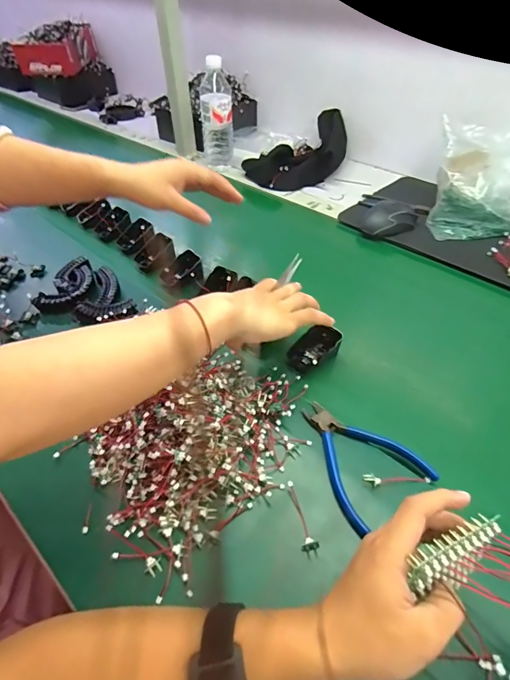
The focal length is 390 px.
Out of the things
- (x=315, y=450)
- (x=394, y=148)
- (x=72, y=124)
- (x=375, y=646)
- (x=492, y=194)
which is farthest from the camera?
(x=72, y=124)

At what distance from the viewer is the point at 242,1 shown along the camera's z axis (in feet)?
3.34

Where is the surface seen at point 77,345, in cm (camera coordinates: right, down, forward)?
(-13.1, 0.4, 29.0)

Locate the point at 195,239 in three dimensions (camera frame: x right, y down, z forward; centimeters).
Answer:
(-16.9, -28.6, 111.3)

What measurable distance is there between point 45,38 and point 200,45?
2.289 ft

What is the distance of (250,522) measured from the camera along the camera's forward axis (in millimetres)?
375

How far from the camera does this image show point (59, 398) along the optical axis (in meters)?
0.28

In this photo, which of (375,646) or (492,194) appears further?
(492,194)

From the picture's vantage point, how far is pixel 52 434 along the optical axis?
0.947ft

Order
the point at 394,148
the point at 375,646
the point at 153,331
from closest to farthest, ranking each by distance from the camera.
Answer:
the point at 375,646 < the point at 153,331 < the point at 394,148

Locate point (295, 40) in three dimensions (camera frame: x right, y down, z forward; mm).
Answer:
(109, -796, 1040)

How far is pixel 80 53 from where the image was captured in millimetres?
1426

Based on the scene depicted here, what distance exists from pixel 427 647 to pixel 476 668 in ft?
0.33

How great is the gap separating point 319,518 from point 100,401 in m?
0.23

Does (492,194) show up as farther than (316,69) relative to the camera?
No

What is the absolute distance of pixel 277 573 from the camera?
1.133 ft

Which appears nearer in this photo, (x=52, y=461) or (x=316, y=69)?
(x=52, y=461)

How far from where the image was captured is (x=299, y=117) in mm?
1122

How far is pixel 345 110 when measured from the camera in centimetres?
105.6

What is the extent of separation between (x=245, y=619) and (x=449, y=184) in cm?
74.4

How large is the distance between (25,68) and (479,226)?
64.69 inches

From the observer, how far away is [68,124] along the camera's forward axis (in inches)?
63.03

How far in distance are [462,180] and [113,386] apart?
70.8 centimetres
